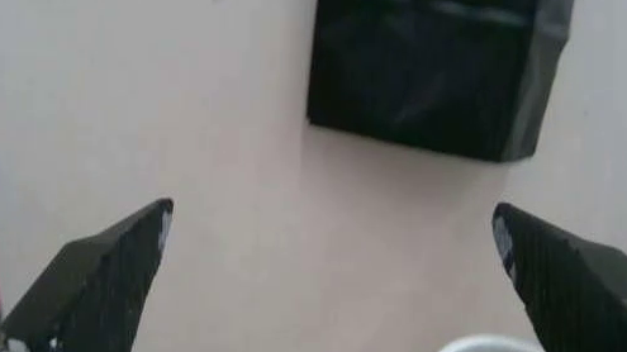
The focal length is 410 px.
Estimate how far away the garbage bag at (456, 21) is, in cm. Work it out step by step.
Actual span ~ 28.9 cm
Edge pixels: (319, 3), (566, 37)
Apparent span = sqrt((566 - 319)**2 + (37 - 3)**2) = 249 px
Depth = focal length * actual span / apparent span = 410 * 28.9 / 249 = 47.6 cm
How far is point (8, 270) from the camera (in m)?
0.542
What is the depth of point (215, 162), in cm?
52.2
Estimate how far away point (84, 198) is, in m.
0.517
